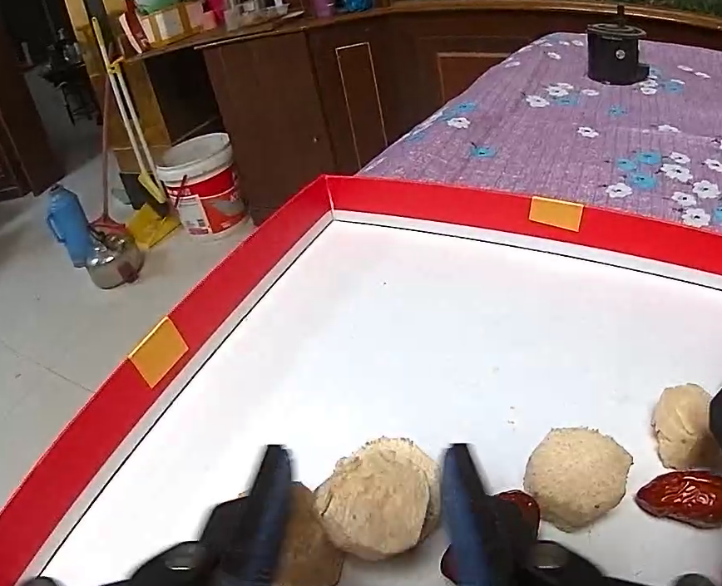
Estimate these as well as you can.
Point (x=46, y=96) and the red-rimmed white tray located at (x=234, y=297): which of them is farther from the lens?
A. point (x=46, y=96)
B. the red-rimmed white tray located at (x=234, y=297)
A. point (x=46, y=96)
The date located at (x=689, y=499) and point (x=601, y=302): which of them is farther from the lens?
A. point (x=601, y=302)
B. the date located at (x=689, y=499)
A. point (x=601, y=302)
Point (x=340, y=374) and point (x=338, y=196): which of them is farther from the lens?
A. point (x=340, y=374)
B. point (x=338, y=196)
B. point (x=338, y=196)
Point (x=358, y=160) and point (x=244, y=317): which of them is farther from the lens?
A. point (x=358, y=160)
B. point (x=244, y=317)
A. point (x=358, y=160)
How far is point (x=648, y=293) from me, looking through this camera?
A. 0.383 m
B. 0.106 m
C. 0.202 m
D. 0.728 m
C. 0.202 m
